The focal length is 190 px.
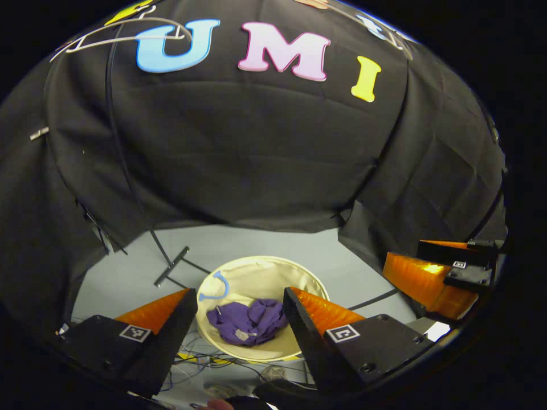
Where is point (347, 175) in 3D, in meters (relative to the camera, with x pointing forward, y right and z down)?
(0.978, 0.434, -0.192)

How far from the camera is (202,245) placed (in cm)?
102.0

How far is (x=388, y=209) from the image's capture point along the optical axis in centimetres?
101.9

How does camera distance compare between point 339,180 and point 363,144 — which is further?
point 339,180

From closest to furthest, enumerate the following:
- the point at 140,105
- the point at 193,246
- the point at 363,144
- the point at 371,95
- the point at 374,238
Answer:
the point at 140,105
the point at 371,95
the point at 363,144
the point at 193,246
the point at 374,238

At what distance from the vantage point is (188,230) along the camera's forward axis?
1069mm

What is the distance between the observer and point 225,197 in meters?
0.903

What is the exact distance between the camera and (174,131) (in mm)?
570

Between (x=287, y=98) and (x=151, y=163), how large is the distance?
635 mm

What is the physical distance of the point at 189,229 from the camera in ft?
3.537

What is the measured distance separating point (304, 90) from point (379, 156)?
0.646m

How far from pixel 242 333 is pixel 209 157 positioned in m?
0.793

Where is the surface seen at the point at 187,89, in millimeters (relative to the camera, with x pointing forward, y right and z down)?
(468, -277, -475)

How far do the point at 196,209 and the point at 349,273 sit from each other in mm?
1145

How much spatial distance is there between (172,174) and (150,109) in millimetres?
353

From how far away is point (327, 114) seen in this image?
654mm

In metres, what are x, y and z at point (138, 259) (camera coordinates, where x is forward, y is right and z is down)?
(0.794, -0.760, 0.365)

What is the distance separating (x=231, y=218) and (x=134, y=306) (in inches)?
31.93

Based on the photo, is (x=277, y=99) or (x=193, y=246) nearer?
(x=277, y=99)

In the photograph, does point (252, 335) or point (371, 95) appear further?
point (371, 95)

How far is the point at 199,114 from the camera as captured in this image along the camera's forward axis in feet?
1.821

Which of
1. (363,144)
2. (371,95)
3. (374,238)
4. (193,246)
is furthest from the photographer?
(374,238)

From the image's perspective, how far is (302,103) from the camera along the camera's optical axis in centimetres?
59.4
